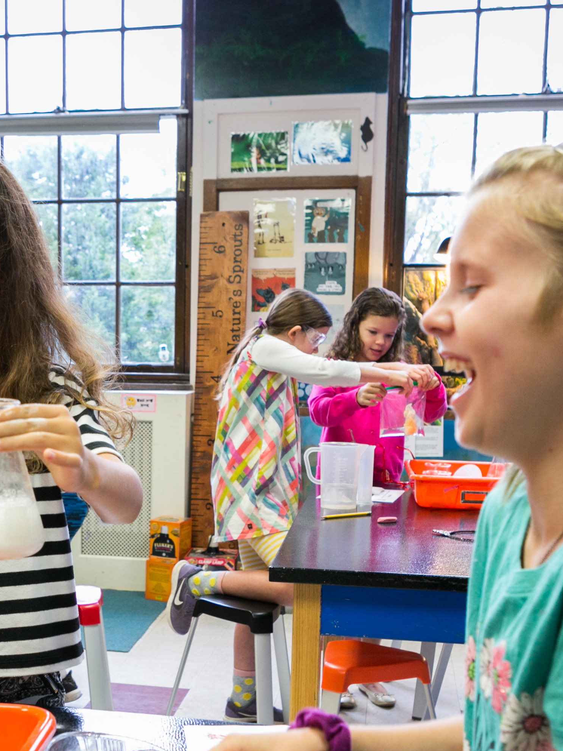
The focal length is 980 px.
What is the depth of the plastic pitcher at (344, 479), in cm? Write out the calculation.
Opposite edges: (339, 442), (339, 516)
Actual size ~ 20.8 cm
Size in the image = 516 - 442 = 74 px
Distance = focal length * actual size / size in the image = 980 * 20.8 / 74 = 275.5 cm
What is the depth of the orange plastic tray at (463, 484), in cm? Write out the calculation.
Opposite edges: (406, 465), (505, 470)
Actual size ~ 28.8 cm
Size in the image = sqrt((505 - 406)**2 + (470 - 465)**2) = 99 px
Distance = focal length * actual size / size in the image = 980 * 28.8 / 99 = 285.1 cm
